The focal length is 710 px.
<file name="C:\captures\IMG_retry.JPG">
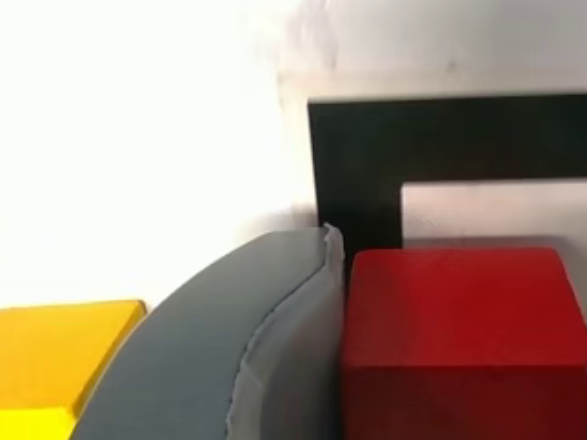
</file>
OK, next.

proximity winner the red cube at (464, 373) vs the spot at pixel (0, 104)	the red cube at (464, 373)
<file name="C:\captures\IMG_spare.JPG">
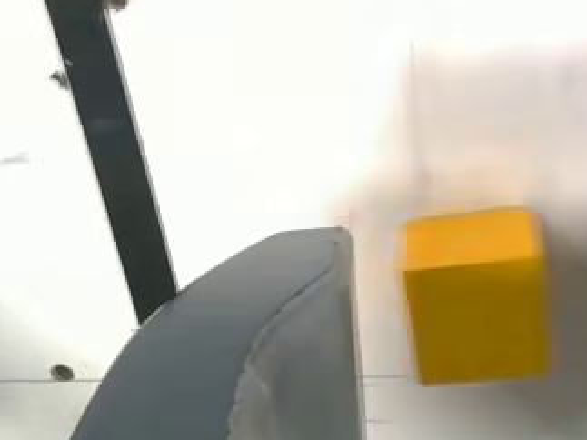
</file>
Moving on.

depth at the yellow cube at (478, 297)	20 cm
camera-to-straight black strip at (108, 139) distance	25 cm
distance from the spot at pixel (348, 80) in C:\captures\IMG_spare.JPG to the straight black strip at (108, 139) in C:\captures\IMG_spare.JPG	8 cm
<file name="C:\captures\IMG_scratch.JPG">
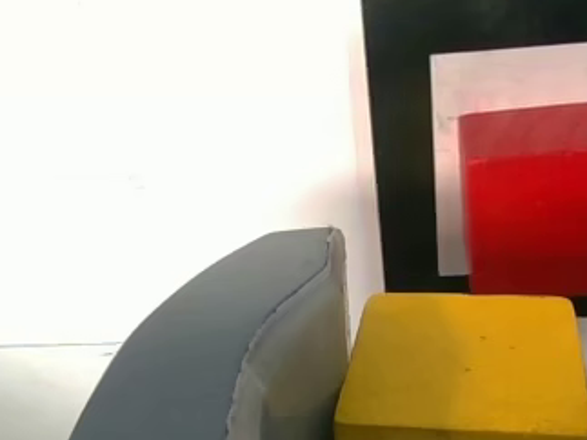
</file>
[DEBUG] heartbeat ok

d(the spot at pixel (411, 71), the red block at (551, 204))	6 cm
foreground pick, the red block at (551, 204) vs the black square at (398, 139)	the red block
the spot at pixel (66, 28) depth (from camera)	22 cm
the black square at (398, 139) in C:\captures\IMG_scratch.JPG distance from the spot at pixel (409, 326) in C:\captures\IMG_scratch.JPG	10 cm
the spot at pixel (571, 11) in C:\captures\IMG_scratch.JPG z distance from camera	19 cm
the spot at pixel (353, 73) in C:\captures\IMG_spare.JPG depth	22 cm
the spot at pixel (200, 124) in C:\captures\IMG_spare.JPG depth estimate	24 cm
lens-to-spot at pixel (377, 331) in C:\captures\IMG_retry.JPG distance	12 cm
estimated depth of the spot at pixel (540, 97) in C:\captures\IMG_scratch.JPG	20 cm
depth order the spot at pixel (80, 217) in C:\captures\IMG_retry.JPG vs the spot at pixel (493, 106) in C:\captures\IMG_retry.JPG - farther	the spot at pixel (80, 217) in C:\captures\IMG_retry.JPG
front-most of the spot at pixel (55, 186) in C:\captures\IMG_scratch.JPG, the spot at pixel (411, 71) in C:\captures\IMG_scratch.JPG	the spot at pixel (411, 71) in C:\captures\IMG_scratch.JPG
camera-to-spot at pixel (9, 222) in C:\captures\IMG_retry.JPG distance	17 cm
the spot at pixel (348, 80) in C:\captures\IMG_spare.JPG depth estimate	23 cm
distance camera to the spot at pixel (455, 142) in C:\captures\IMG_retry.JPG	14 cm
